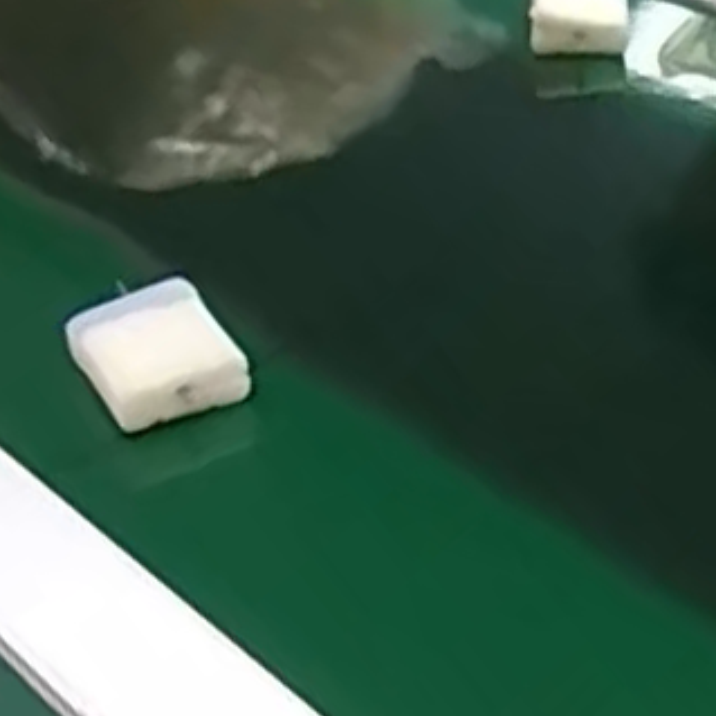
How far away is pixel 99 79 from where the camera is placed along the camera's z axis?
112.4 centimetres

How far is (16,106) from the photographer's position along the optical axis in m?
1.15

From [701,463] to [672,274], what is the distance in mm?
154

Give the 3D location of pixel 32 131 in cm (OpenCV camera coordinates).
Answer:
(-25.1, -17.6, 116.6)

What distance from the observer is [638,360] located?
1107 mm

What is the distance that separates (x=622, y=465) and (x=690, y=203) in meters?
0.21

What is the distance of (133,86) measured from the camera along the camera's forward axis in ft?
3.70

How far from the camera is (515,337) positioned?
3.692 ft

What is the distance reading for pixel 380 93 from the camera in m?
1.23

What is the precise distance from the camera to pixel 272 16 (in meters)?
1.15

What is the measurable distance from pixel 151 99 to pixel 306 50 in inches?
5.11

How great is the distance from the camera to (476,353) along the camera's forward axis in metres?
1.13

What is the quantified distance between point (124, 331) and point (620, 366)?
0.70 meters

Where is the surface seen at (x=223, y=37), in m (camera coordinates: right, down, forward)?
(-0.101, -0.244, 1.133)

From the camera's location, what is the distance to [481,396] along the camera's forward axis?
1.13 m

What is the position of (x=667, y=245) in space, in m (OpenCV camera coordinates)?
(0.228, -0.083, 1.077)
